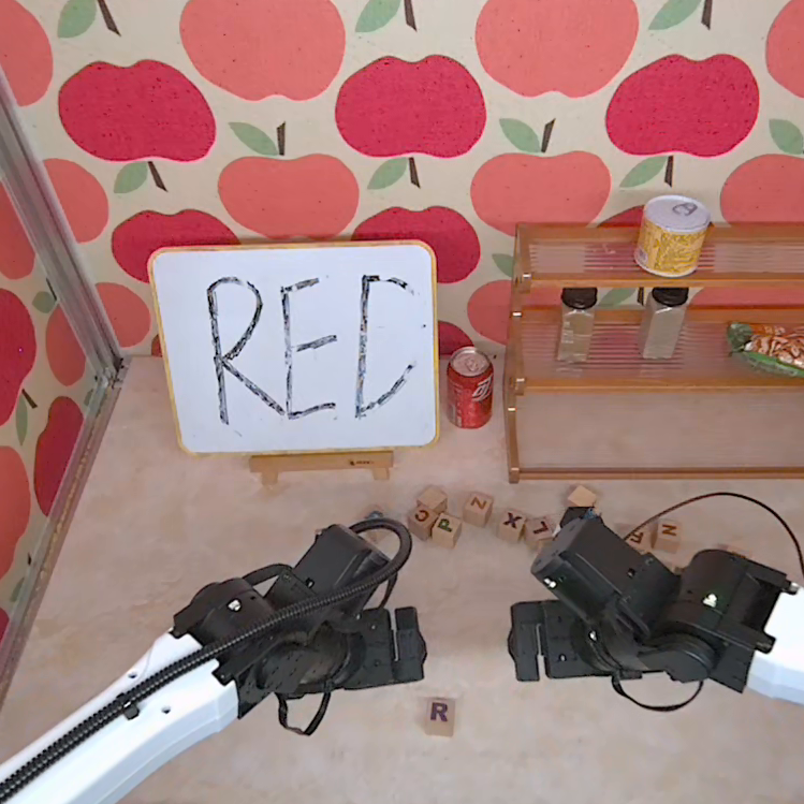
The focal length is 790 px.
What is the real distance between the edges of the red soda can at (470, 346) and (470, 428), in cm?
12.2
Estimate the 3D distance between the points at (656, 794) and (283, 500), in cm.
57.7
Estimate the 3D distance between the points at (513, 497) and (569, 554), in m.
0.498
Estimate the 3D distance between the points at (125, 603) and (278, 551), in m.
0.194
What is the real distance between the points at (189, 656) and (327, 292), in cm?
55.5
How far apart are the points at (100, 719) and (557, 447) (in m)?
0.755
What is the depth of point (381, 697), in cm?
89.6
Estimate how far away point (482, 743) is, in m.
0.859
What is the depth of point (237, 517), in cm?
104.6
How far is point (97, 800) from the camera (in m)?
0.456
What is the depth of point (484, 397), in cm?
108.6
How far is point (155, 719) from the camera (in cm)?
47.8
